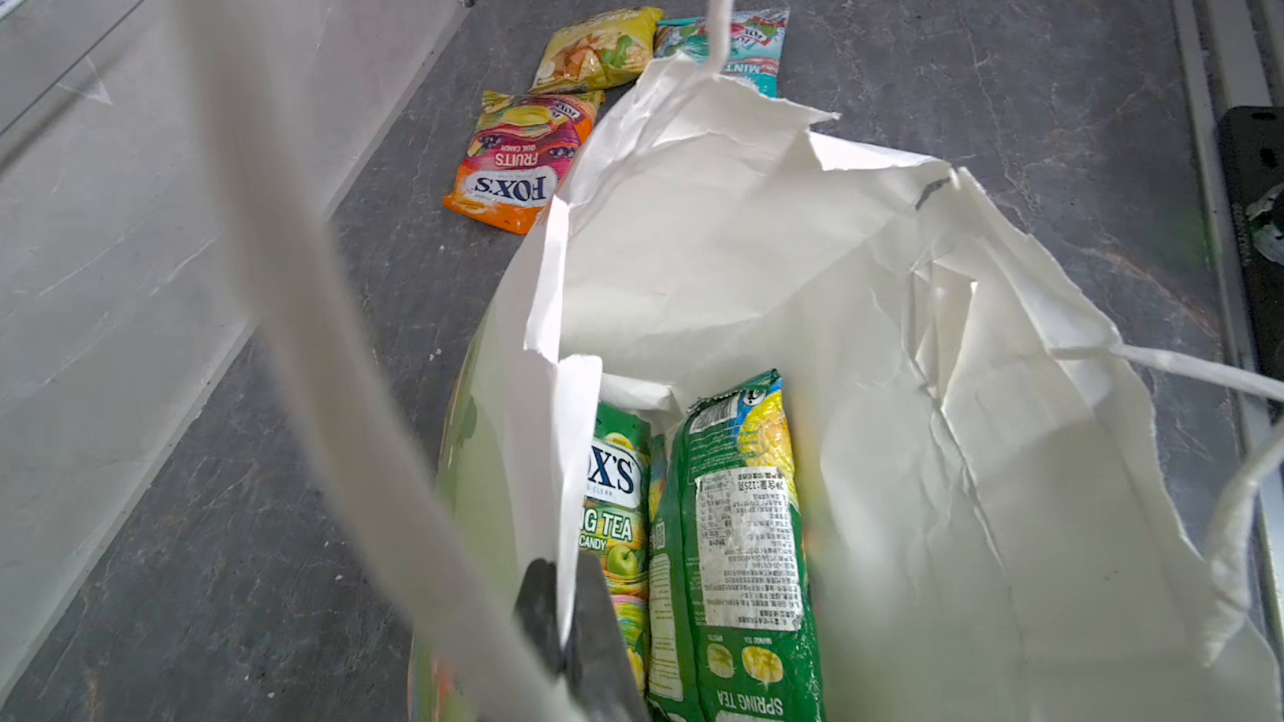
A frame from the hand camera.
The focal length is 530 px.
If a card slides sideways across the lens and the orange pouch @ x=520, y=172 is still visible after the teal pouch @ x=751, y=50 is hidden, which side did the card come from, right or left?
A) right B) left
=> A)
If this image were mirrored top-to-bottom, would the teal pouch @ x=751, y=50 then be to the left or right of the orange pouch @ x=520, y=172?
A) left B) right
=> B)
